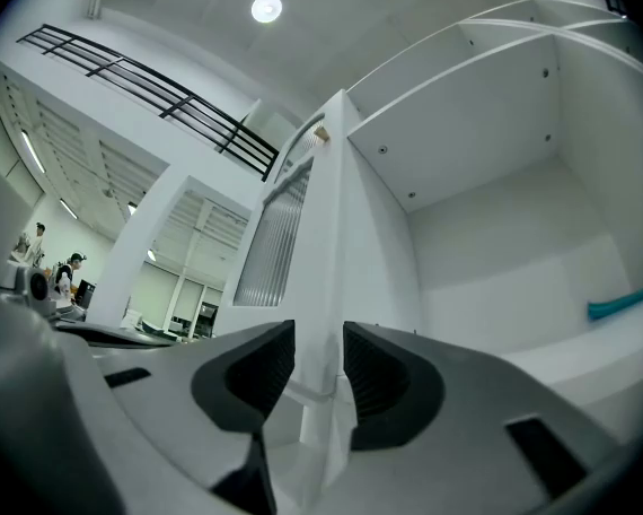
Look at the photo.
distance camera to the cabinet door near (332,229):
0.15 m
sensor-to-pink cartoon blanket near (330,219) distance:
Not in view
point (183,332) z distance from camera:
4.85 m
